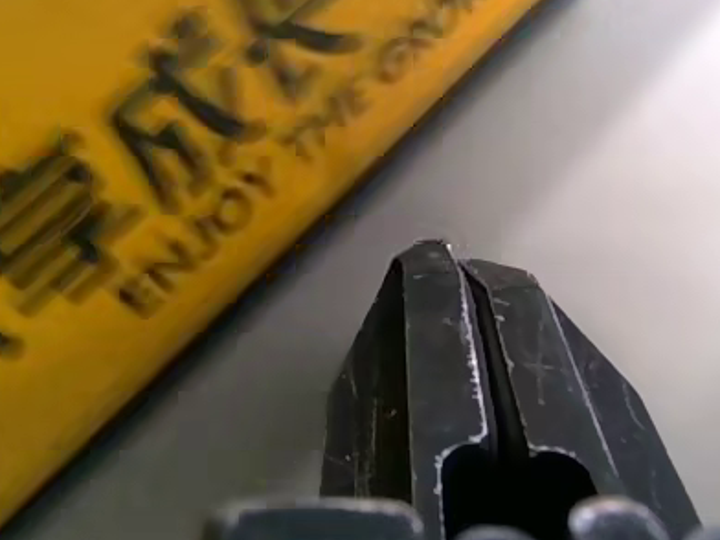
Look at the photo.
Range to point column 546, row 405?
1. 64mm
2. 42mm
1
Roughly how far is point column 158, row 46 from point column 147, row 326 in the actual scene?
1. 52mm
2. 79mm
3. 120mm
4. 34mm
4
What's the distance to point column 193, row 195 from the camera position?
1. 126mm
2. 46mm
3. 27mm
4. 76mm
4
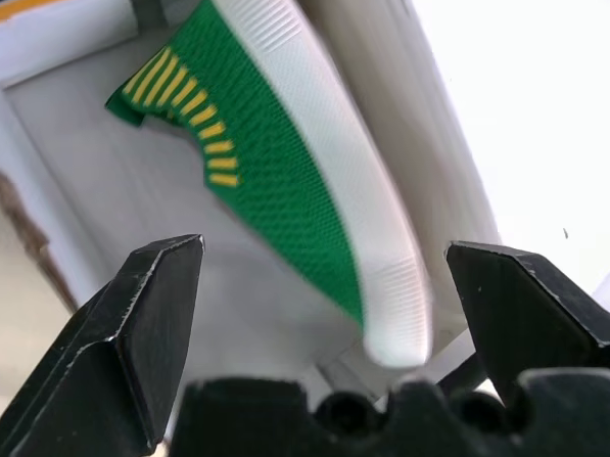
Range to point column 555, row 348?
1. 67mm
2. 101mm
1
Roughly how far is point column 111, row 376 from point column 128, row 356 in the actual scene? I need it in millimeters.
4mm.
What's the distance to point column 111, row 376 from the camera position?
1. 60mm
2. 34mm
1
